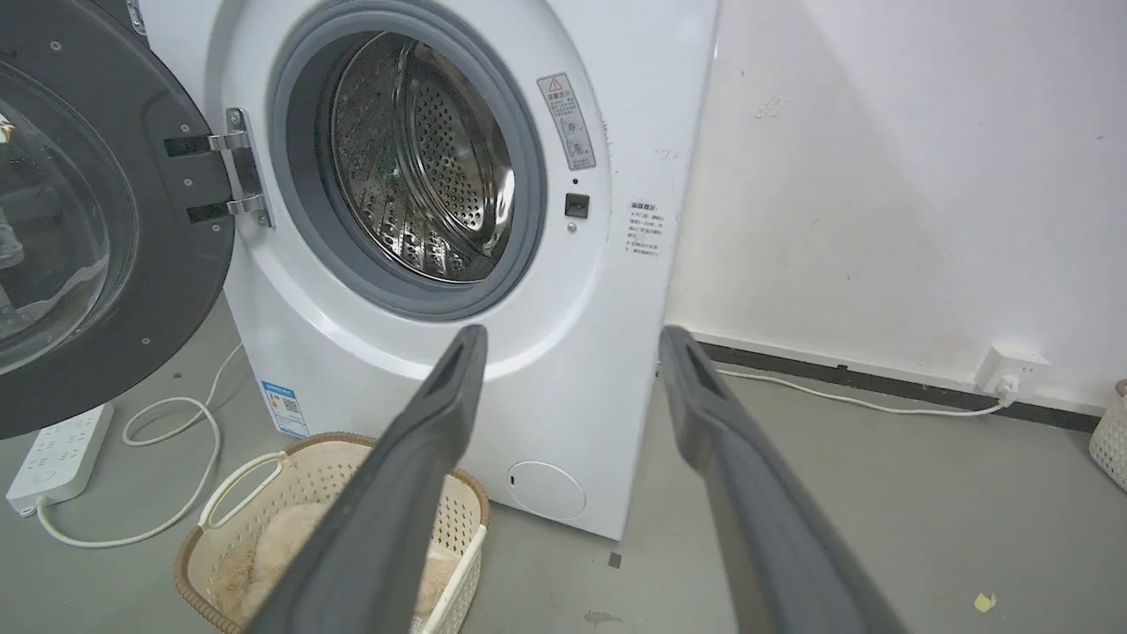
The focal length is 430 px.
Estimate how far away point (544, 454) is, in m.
0.556
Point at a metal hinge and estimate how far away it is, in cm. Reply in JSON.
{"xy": [232, 143], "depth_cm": 48.9}
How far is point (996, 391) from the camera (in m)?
0.830
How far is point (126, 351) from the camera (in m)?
0.476
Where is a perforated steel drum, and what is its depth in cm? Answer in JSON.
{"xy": [420, 155], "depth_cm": 70.1}
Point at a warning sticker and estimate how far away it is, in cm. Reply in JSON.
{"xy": [553, 84], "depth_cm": 37.0}
